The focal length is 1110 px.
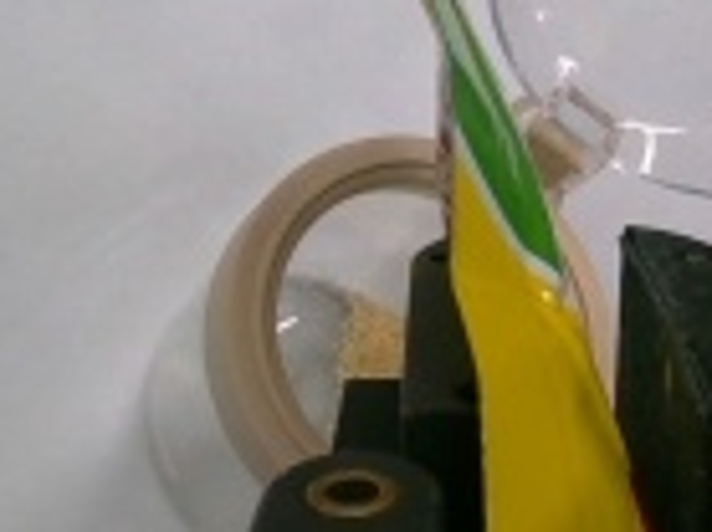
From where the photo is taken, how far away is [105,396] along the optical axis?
27.5 centimetres

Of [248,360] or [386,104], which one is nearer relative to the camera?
[248,360]

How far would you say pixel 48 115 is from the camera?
11.49 inches

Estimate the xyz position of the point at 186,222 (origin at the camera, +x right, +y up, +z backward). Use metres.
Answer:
(-0.043, 0.011, -0.295)

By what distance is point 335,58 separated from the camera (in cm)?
32.4

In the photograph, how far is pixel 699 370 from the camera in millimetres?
81

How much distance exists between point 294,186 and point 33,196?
10.2 centimetres

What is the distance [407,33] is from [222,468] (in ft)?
0.463

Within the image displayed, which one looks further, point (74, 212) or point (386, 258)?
point (386, 258)

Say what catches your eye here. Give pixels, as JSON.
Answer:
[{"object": "clear jar", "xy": [304, 335]}]

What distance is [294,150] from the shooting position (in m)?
0.312

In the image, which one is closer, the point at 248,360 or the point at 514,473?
the point at 514,473

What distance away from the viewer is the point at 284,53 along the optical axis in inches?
12.57

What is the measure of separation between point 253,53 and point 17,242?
0.085 m

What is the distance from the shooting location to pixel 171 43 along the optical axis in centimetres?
30.8

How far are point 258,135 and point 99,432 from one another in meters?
0.092

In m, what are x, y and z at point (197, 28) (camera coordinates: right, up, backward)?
(-0.043, 0.065, -0.313)

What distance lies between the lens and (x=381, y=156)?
21.5 cm
